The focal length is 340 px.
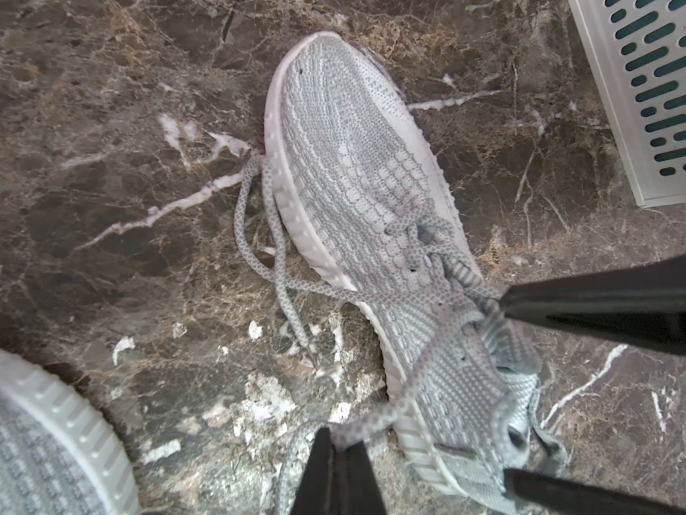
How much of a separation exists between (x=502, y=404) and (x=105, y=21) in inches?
9.40

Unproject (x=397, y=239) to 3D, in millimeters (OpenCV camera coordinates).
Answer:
(26, -8, 163)

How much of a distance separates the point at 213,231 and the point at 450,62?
0.19 metres

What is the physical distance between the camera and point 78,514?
12.8 cm

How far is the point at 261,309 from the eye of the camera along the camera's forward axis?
184mm

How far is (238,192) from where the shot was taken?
18.0 centimetres

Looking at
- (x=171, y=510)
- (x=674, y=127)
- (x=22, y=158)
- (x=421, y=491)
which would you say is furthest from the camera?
(x=674, y=127)

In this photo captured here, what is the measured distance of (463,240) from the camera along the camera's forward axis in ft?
0.57

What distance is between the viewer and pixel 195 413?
6.74 inches

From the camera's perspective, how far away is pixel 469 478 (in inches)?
6.35

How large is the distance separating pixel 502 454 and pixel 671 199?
0.28m

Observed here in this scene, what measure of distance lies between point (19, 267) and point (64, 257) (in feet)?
0.05

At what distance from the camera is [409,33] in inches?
8.67

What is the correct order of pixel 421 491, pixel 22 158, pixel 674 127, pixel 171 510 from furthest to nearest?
pixel 674 127 → pixel 421 491 → pixel 171 510 → pixel 22 158

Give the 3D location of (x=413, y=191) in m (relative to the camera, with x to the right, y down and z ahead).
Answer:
(0.035, -0.031, 0.173)

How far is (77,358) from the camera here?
15.3 cm

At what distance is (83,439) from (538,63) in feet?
1.16

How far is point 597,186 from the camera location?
28.7 centimetres

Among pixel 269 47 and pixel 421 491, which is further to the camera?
pixel 421 491

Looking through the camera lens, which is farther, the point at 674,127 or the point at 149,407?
the point at 674,127

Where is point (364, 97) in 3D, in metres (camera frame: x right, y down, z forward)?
(0.011, -0.075, 0.171)

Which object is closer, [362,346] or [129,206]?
[129,206]
